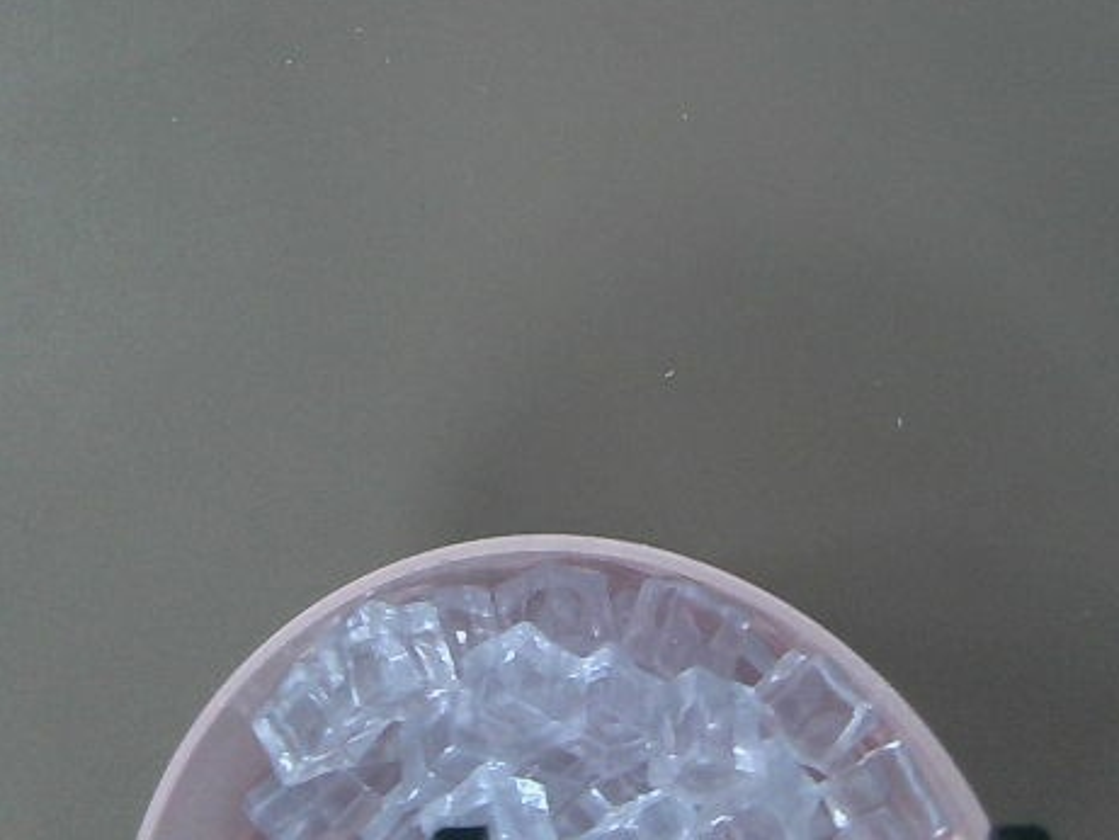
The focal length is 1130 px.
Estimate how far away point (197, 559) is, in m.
0.36
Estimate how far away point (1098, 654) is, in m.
0.32
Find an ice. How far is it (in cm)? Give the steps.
Pixel: (564, 598)
Endpoints: (511, 578), (613, 623)
Size in the image = √((613 − 511)² + (623 − 578)²) = 111 px
Physical size ≈ 2.8 cm
Depth = focal length × physical size / size in the image = 1130 × 2.8 / 111 = 28.5 cm
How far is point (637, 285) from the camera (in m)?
0.35
